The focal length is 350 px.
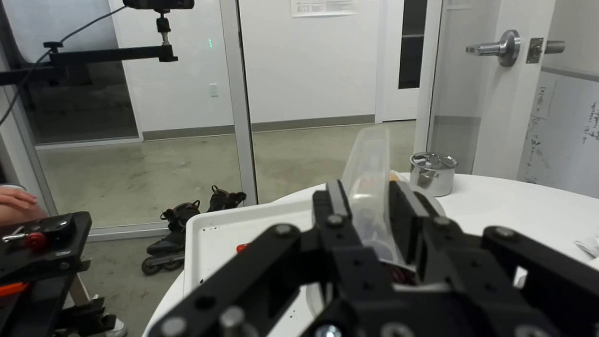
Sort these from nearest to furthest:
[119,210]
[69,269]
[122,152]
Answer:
[69,269], [119,210], [122,152]

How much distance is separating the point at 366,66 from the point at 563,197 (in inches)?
115.40

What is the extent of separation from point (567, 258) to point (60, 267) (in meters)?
0.50

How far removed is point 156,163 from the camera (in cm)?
257.3

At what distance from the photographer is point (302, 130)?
3368 mm

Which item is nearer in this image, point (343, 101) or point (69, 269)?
point (69, 269)

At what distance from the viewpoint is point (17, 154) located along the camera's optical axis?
1697 mm

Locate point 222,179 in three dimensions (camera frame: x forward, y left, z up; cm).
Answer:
(214.7, 46.8, -6.7)

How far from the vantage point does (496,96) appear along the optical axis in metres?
1.05

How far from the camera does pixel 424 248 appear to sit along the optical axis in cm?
12.0

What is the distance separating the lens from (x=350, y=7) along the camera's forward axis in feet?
10.59

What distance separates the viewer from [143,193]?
223.5 centimetres

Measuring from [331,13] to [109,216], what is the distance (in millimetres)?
2482

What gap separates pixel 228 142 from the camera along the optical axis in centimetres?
200.8

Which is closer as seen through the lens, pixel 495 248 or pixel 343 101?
pixel 495 248

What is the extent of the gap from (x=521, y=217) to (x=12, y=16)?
2.03m

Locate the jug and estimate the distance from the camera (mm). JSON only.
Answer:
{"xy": [370, 209], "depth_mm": 168}

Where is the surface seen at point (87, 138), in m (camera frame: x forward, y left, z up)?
(2.703, 1.617, 0.232)
